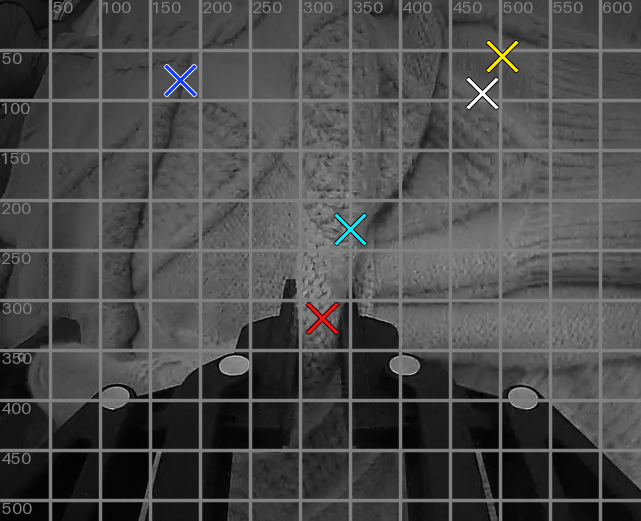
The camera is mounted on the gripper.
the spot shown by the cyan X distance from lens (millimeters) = 109
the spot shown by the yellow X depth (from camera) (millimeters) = 120
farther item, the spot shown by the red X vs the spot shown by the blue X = spot shown by the blue X
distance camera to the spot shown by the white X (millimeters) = 122
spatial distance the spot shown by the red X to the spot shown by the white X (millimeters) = 96
